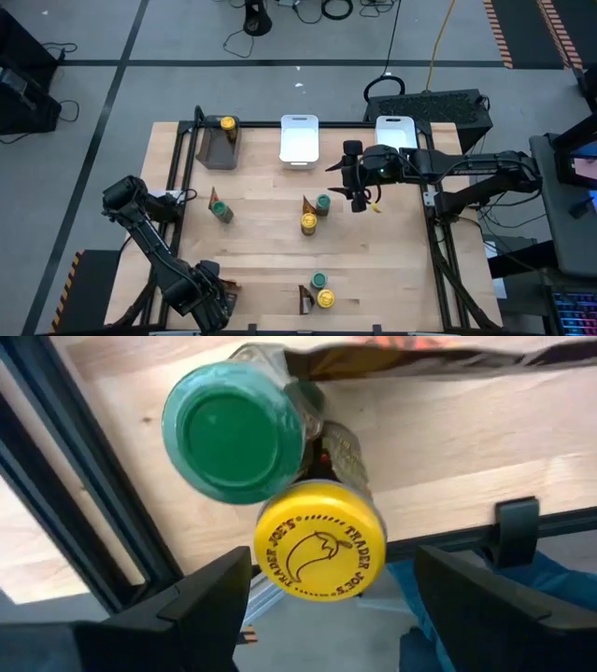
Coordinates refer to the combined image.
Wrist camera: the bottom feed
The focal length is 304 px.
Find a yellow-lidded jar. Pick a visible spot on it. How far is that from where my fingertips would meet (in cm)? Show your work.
Where the fingertips would meet: at (329, 560), depth ≈ 11.0 cm
Yellow-lidded jar: at (319, 541), depth ≈ 10.2 cm
Ahead = object depth − fingertip depth = 10.2 − 11.0 = -0.8 cm
Right of the fingertips ≈ -0.4 cm
Down from the fingertips ≈ -0.7 cm
Straight-line distance = √(ahead² + right² + down²) = √((-0.8)² + (-0.4)² + (-0.7)²) = 1.1 cm
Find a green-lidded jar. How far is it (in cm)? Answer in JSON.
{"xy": [234, 432], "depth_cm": 9.3}
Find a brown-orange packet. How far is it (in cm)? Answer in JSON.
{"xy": [410, 355], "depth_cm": 17.0}
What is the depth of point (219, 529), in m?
0.241
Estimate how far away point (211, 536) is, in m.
0.244
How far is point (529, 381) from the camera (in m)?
0.175
